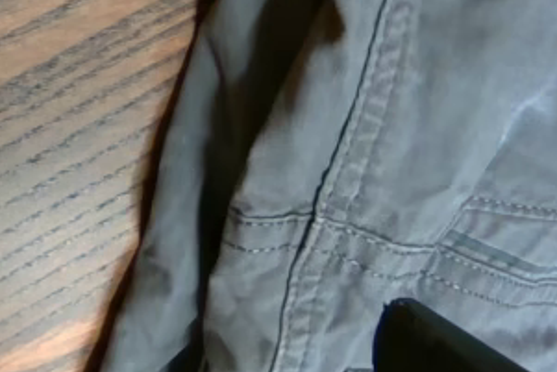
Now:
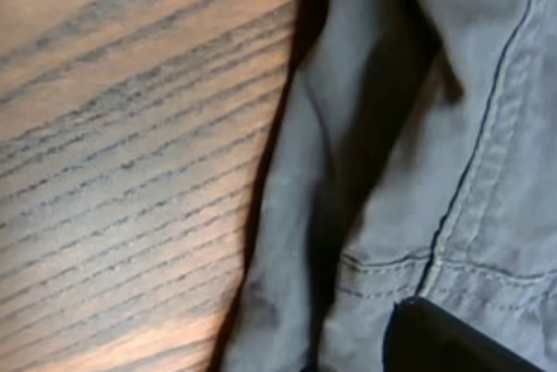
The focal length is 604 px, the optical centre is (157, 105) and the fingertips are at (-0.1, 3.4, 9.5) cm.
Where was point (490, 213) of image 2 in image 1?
[370, 170]
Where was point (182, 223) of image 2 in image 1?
[97, 213]
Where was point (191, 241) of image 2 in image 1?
[108, 231]
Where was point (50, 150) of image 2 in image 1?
out of view
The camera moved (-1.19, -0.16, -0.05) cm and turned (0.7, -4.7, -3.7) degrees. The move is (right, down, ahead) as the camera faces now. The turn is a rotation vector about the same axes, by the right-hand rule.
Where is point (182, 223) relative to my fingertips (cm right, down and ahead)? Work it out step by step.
Match in image 1: (97, 213)
Lens distortion: small
Corrected for the turn = (97, 213) rotated by (-0.7, 4.7, 3.7) degrees = (140, 218)
Shift in x = 140 - 182 = -42 px
Pixels from centre = 140 - 157 = -17 px
Depth = (focal length * move right - pixels from centre * move ahead) / shift = (604 * (-1.19) - (-17) * (-0.05)) / (-42) = (-718.76 - 0.85) / (-42) = -719.61 / (-42) = 17.1 cm
Right of the camera = (x - centre x) * depth / focal length = (182 - 157) * 17.1 / 604 = 0.7 cm
Down from the camera = (y - centre y) * depth / focal length = (223 - 105) * 17.1 / 604 = 3.3 cm
From the fingertips = (right, down, depth) - fingertips = (0.7, 3.3, 17.1) - (-0.1, 3.4, 9.5) = (0.8, -0.1, 7.6) cm
Between the fingers? no
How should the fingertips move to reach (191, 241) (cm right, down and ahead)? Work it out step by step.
Match in image 1: (108, 231)
Lens distortion: small
Corrected for the turn = (108, 231) rotated by (-0.7, 4.7, 3.7) degrees = (149, 236)
Shift in x = 149 - 191 = -42 px
Pixels from centre = 149 - 157 = -8 px
Depth = (focal length * move right - pixels from centre * move ahead) / shift = (604 * (-1.19) - (-8) * (-0.05)) / (-42) = (-718.76 - 0.4) / (-42) = -719.16 / (-42) = 17.1 cm
Right of the camera = (x - centre x) * depth / focal length = (191 - 157) * 17.1 / 604 = 1.0 cm
Down from the camera = (y - centre y) * depth / focal length = (241 - 105) * 17.1 / 604 = 3.9 cm
From the fingertips = (right, down, depth) - fingertips = (1.0, 3.9, 17.1) - (-0.1, 3.4, 9.5) = (1.1, 0.5, 7.6) cm
Between the fingers? no
